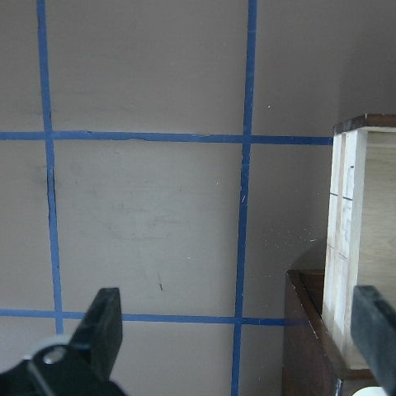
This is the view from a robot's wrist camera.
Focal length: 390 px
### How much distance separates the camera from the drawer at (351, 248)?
30.8 centimetres

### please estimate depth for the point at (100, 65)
45.3 centimetres

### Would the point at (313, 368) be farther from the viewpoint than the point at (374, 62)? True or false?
False

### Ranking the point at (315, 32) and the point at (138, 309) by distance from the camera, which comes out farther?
The point at (138, 309)

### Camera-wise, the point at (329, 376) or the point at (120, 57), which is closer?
The point at (329, 376)

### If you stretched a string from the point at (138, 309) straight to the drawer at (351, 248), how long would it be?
30.8 centimetres

